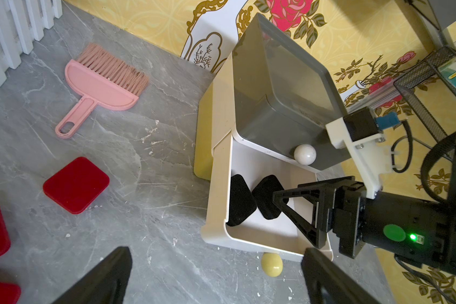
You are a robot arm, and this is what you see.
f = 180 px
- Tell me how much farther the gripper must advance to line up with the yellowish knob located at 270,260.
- Around 3.6 inches to go.
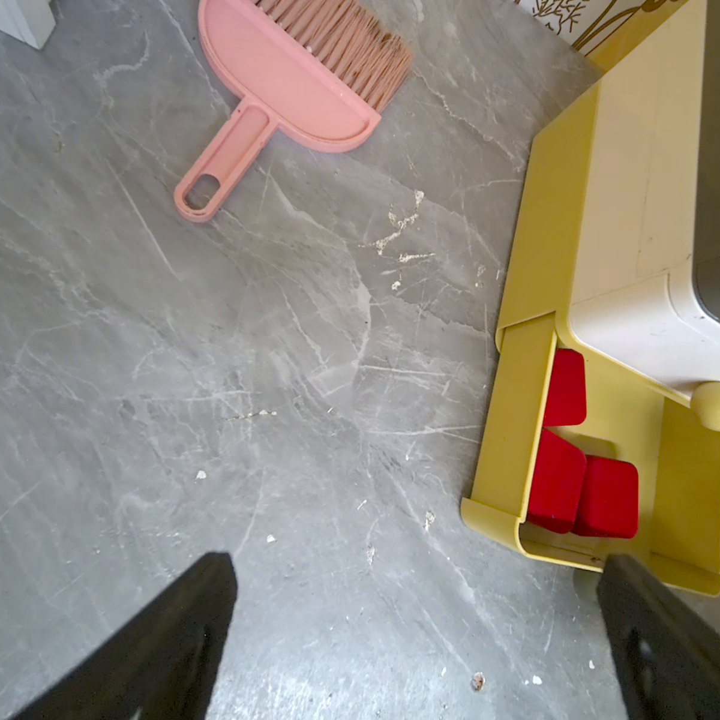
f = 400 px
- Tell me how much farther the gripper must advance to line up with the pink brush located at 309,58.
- Around 9.9 inches to go.
